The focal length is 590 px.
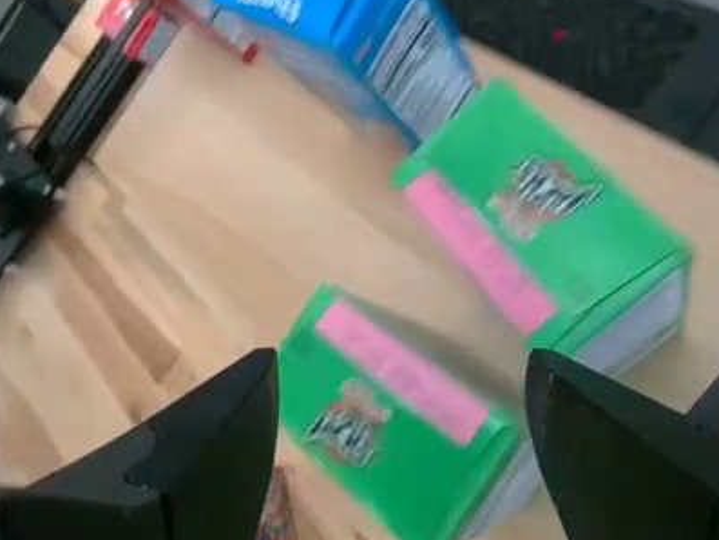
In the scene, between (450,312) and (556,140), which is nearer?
(556,140)

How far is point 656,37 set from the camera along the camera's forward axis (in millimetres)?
702

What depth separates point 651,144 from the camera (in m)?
0.258

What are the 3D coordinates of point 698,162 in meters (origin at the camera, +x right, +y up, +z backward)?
(0.142, 0.045, -0.248)

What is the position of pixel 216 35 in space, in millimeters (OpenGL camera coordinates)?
(-89, 146, -364)

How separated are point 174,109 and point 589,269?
34.1 centimetres

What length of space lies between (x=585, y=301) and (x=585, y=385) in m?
0.056

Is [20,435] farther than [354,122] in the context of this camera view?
Yes

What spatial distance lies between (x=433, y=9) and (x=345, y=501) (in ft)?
1.146

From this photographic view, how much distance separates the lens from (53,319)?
637mm

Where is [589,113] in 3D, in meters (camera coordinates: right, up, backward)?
(0.107, 0.073, -0.275)

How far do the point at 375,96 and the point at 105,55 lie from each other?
58.8 centimetres

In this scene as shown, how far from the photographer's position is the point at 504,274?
0.494 feet

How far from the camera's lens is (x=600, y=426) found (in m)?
0.080

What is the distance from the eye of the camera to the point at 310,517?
0.447m

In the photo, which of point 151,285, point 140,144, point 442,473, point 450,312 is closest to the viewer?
point 442,473

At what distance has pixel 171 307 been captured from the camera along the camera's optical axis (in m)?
0.564

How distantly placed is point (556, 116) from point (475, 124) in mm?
137

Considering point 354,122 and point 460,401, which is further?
point 354,122

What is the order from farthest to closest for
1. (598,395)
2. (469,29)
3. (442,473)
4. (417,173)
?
(469,29), (417,173), (442,473), (598,395)

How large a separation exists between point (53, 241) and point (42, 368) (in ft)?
0.484

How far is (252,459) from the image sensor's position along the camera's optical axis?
0.279 ft

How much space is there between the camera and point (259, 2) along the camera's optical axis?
0.706 feet
